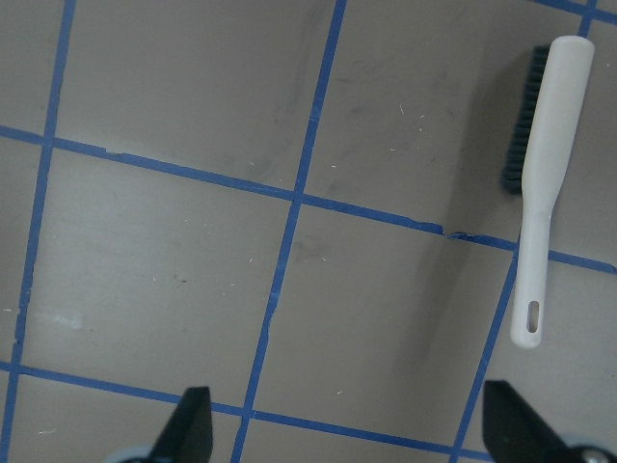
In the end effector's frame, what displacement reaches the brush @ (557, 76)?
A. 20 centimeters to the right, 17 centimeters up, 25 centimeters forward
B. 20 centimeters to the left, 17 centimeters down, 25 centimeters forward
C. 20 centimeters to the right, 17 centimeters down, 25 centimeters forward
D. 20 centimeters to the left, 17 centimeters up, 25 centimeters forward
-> A. 20 centimeters to the right, 17 centimeters up, 25 centimeters forward
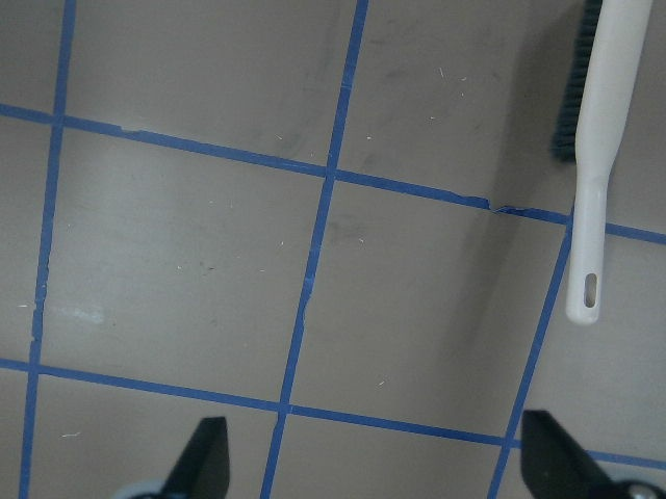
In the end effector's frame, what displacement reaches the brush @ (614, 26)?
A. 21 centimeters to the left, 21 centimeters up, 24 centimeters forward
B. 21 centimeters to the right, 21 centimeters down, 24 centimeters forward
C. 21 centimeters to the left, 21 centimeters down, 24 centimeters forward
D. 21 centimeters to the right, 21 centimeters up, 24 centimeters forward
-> D. 21 centimeters to the right, 21 centimeters up, 24 centimeters forward
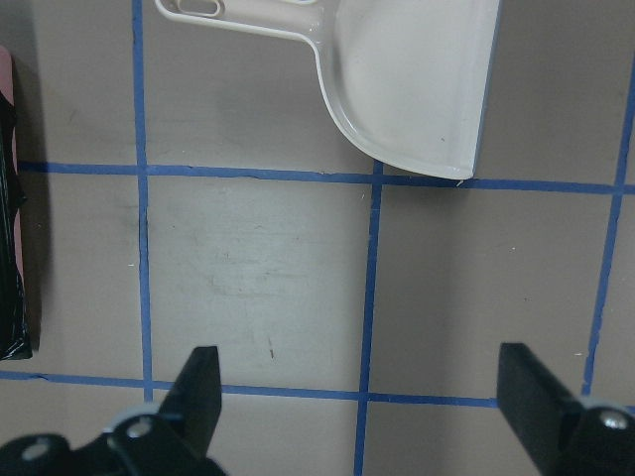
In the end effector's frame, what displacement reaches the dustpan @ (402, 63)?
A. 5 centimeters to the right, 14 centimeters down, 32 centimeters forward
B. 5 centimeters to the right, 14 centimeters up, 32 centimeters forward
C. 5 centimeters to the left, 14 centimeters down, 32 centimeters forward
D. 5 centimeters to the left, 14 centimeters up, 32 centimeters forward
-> B. 5 centimeters to the right, 14 centimeters up, 32 centimeters forward
